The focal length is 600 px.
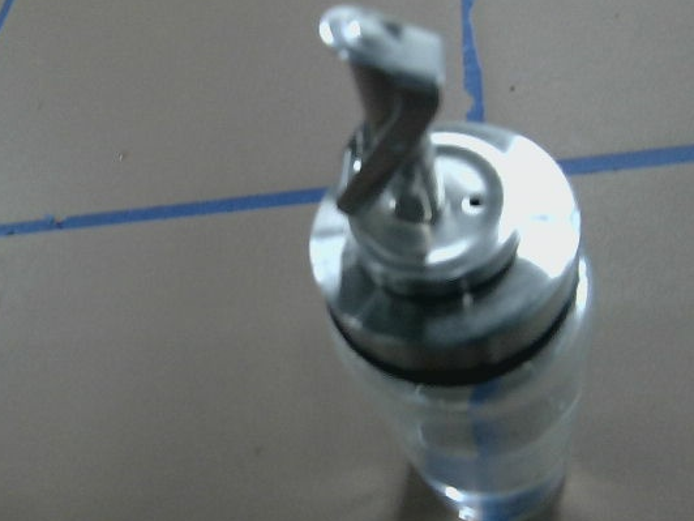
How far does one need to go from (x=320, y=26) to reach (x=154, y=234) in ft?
0.59

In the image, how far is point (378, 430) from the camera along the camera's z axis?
26.5 cm

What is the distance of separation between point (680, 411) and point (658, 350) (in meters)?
0.03

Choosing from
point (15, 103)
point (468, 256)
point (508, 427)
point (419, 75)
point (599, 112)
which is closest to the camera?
point (419, 75)

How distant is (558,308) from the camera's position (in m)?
0.11

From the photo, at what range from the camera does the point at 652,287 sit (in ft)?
0.88

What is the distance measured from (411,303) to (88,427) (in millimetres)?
251

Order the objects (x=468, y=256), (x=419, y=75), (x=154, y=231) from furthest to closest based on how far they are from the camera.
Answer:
(x=154, y=231) > (x=468, y=256) > (x=419, y=75)

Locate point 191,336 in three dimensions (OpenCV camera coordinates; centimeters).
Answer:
(-8.2, 4.0, 31.3)

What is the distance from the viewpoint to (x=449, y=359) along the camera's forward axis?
0.364 feet

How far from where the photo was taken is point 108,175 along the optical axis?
0.39 metres

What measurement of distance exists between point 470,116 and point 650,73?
0.308 feet

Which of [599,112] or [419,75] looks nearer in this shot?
[419,75]

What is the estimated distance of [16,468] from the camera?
298 mm

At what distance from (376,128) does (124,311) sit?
0.28 meters

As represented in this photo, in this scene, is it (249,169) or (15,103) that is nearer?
(249,169)

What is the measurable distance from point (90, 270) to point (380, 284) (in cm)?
28.8

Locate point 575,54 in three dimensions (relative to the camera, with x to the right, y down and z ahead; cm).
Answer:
(12.7, -11.5, 34.4)

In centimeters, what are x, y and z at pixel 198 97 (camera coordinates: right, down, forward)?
(-10.0, -11.0, 40.6)

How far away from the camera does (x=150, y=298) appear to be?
1.089 ft

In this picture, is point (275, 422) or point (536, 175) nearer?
point (536, 175)

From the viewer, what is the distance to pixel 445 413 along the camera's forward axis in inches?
5.01

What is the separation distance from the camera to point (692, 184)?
28.9 centimetres
